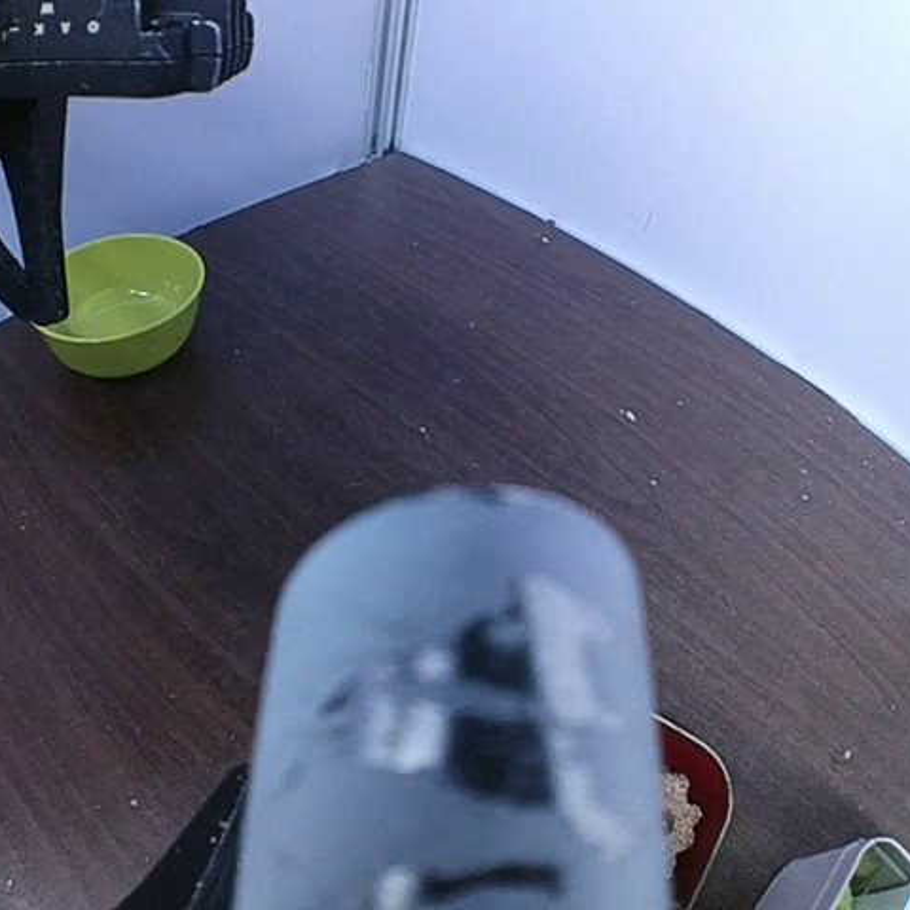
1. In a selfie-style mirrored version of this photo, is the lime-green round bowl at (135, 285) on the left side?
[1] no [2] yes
1
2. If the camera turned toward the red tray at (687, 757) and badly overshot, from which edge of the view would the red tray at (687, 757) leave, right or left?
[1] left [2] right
1
